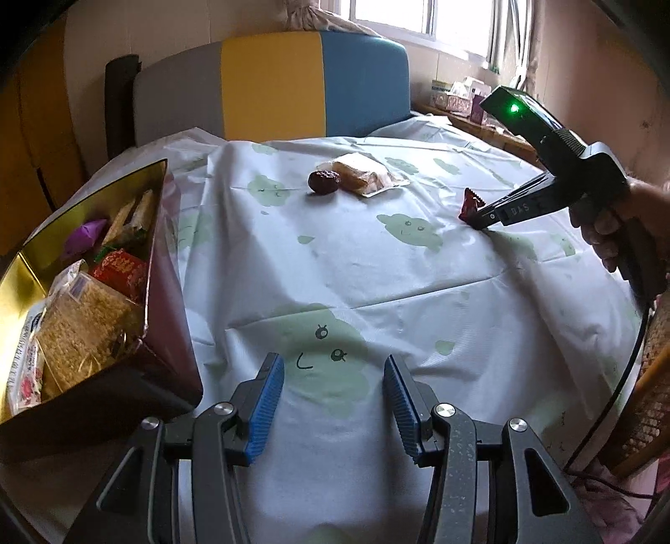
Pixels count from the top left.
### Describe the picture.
Two grippers reach over a pale cloth with green cartoon prints, with a box of wrapped snacks on the left and a hand holding one gripper on the right.

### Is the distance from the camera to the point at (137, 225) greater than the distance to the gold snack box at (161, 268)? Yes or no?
Yes.

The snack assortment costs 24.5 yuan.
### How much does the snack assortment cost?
24.5 yuan

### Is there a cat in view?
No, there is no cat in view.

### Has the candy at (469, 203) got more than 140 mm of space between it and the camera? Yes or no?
Yes.

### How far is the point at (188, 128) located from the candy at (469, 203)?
944 mm.

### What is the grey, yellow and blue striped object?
It is a padded headboard or backrest.

